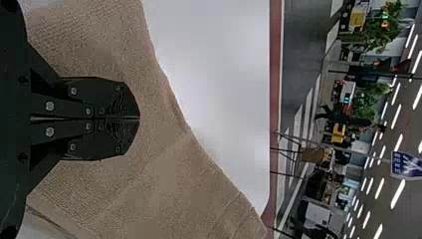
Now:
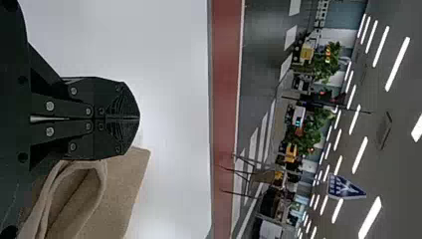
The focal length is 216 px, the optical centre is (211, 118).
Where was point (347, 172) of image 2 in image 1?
[411, 152]
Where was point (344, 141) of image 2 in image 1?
[405, 118]
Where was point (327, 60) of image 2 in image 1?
[385, 24]
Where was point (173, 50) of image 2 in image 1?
out of view
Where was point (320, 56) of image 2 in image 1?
[374, 21]
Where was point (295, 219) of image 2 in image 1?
[344, 203]
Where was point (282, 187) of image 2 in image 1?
[329, 169]
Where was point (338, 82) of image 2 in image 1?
[397, 50]
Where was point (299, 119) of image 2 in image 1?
[348, 95]
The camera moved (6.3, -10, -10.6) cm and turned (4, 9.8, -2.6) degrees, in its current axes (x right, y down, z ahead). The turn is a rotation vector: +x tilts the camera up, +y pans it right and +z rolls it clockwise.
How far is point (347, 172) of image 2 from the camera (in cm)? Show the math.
Same point in image 1: (411, 152)
Lens distortion: small
Corrected for the turn = (411, 152) rotated by (-4, -9.8, 2.6) degrees = (352, 170)
Parallax in x = 352 − 347 = 5 px, too small to triangulate
Depth ≈ 720.7 cm
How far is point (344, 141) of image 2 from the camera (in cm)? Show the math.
Same point in image 1: (405, 118)
Lens distortion: small
Corrected for the turn = (405, 118) rotated by (-4, -9.8, 2.6) degrees = (347, 139)
Parallax in x = 347 − 344 = 3 px, too small to triangulate
Depth ≈ 847.8 cm
